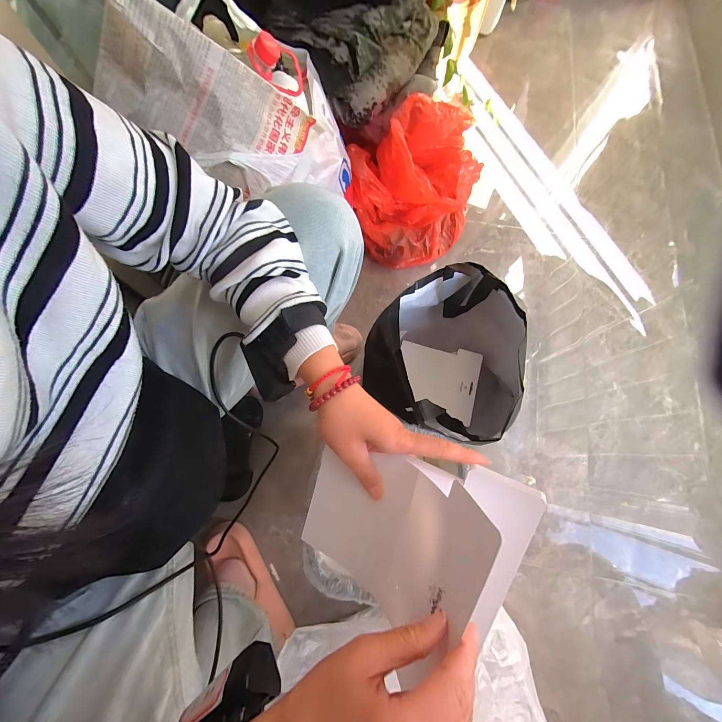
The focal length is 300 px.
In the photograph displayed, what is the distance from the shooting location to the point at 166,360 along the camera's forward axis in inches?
15.41

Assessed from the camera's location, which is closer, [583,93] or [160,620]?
[160,620]

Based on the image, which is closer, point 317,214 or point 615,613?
point 317,214

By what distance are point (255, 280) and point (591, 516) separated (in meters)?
0.772

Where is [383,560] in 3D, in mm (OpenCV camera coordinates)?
(20, 173, 265)

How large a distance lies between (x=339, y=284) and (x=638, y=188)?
107.2cm

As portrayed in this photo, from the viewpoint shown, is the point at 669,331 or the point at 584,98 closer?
the point at 669,331

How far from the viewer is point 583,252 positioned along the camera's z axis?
2.754 ft

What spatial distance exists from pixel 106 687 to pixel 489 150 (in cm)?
127.6

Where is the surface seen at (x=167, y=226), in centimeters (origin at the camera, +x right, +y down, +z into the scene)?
(-14.8, -10.2, 23.2)

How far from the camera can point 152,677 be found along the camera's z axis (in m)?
0.271

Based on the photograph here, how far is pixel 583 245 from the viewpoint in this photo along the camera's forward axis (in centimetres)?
84.4

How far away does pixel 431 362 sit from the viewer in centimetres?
68.0

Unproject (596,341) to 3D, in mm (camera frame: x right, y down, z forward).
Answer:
(575, -48, 744)

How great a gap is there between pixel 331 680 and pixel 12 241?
28.4cm

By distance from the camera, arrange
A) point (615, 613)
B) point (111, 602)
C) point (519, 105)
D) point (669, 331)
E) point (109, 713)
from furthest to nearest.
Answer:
point (519, 105) > point (669, 331) > point (615, 613) > point (111, 602) > point (109, 713)

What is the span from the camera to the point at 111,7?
289mm

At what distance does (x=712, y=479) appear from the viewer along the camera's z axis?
25.31 inches

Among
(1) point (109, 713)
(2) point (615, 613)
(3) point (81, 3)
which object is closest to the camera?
(1) point (109, 713)

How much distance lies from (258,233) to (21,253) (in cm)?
15.6

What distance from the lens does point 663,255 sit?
0.780m

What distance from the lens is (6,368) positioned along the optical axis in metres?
0.152

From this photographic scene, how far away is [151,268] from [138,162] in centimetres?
8.0
